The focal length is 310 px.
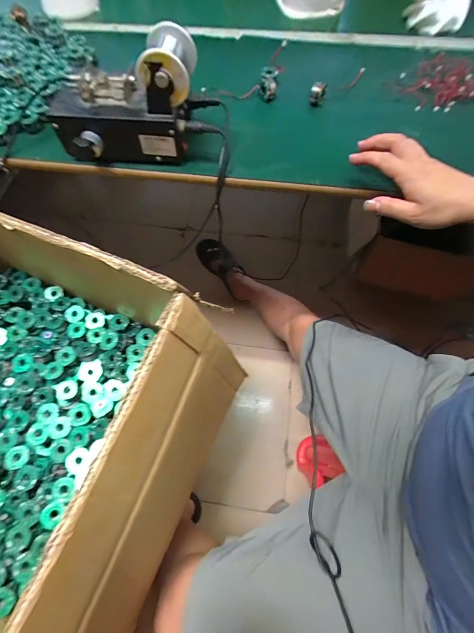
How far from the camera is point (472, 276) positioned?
105.1 centimetres

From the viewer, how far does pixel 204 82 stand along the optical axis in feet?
3.126

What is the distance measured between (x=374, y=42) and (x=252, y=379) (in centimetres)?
95.7

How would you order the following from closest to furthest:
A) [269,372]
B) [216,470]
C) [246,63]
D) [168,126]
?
[168,126], [246,63], [216,470], [269,372]

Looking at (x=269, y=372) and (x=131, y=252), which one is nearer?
(x=269, y=372)

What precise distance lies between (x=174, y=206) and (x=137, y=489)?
120.1cm

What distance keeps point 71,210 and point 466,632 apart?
1.594 metres

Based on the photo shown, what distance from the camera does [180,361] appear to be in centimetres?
35.2

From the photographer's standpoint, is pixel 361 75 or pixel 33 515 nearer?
pixel 33 515

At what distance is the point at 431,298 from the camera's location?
1.138m

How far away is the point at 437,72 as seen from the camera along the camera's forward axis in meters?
0.583

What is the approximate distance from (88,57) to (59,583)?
0.778 m

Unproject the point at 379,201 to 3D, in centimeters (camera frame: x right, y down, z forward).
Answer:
(18.9, -15.4, 40.9)

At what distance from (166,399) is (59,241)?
228mm

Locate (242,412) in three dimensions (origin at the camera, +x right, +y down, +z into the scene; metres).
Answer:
(0.016, 0.324, 1.058)

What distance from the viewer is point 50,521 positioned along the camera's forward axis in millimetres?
433

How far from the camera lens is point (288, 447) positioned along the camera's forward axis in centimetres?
102.0

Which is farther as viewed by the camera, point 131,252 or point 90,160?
point 131,252

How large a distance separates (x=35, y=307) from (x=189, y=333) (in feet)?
1.268

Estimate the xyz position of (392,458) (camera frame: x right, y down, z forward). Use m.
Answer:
(0.241, 0.221, 0.494)

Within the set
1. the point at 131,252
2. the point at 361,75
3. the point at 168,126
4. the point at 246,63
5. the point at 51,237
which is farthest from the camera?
the point at 131,252

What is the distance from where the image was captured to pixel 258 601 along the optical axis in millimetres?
446

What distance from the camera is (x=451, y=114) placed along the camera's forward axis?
1.802 ft
